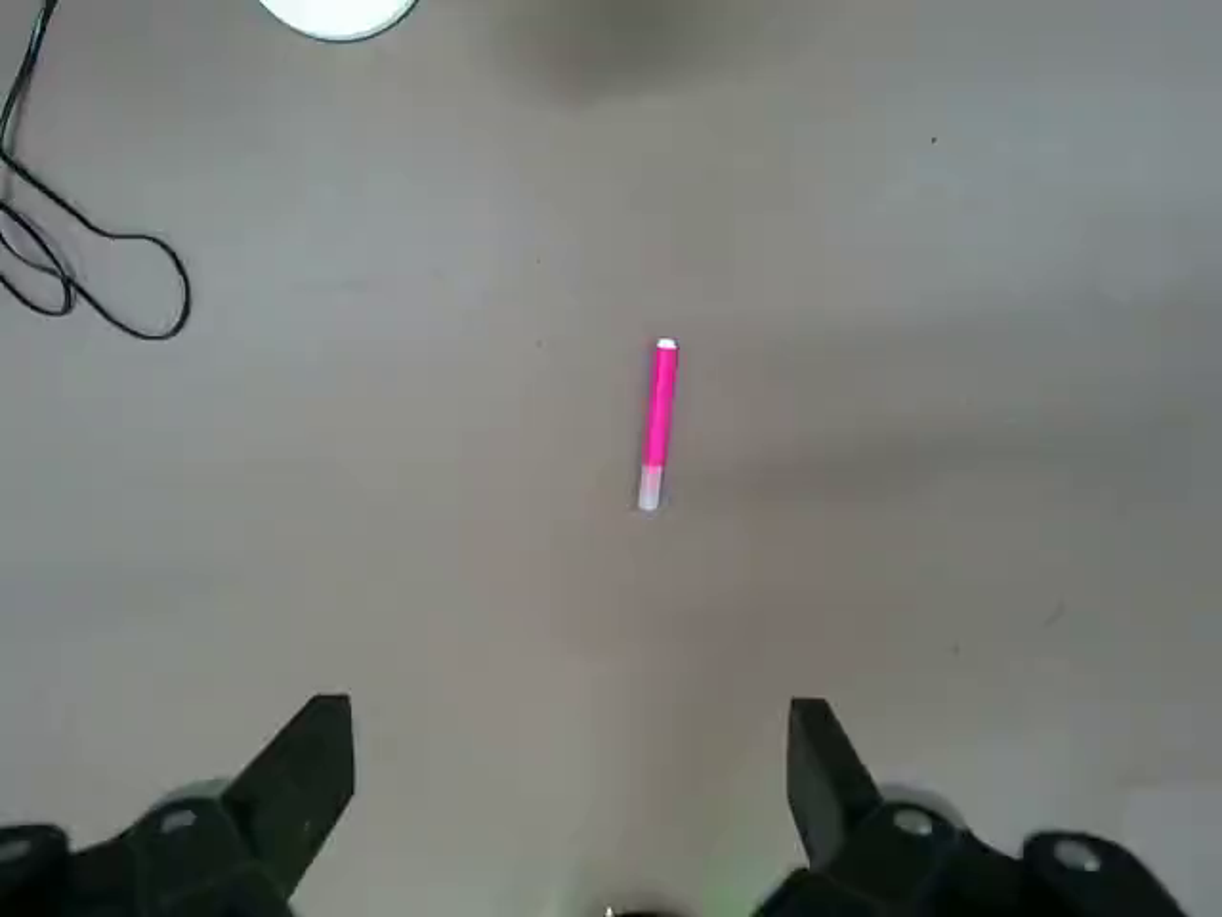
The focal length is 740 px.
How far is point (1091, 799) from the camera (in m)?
0.66
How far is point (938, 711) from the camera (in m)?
0.63
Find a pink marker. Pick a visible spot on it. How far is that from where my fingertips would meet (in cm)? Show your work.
Where the fingertips would meet: at (575, 709), depth: about 15.6 cm
Pink marker: at (657, 425), depth: about 56.2 cm
Ahead = object depth - fingertip depth = 56.2 - 15.6 = 40.6 cm
Right of the fingertips: about 4.1 cm
Down from the fingertips: about -8.4 cm
Straight-line distance = sqrt(ahead^2 + right^2 + down^2) = sqrt(40.6^2 + 4.1^2 + (-8.4)^2) = 41.7 cm
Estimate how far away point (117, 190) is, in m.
0.53
